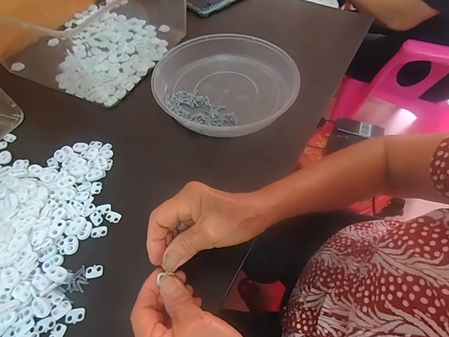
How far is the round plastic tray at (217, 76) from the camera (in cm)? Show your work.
Endpoints: (151, 85), (300, 85)
Actual size ≈ 24.9 cm
Size in pixels = 300 - 151 = 149 px
Focal length ≈ 270 px
Depth = focal length × actual size / size in pixels = 270 × 24.9 / 149 = 45.1 cm
